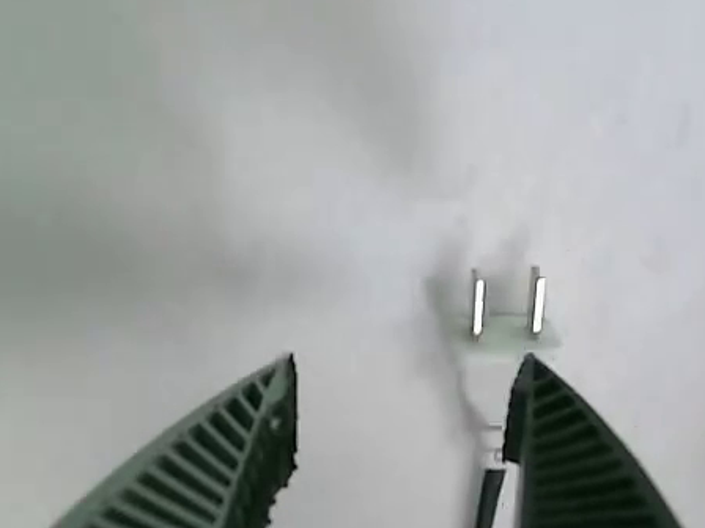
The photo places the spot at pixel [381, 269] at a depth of 14.9 cm.
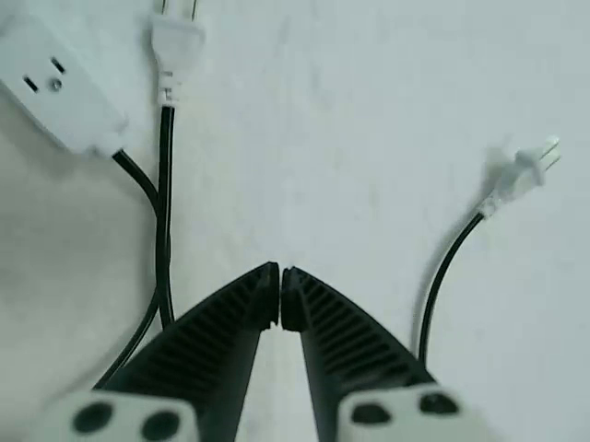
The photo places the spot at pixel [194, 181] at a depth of 19.4 cm.
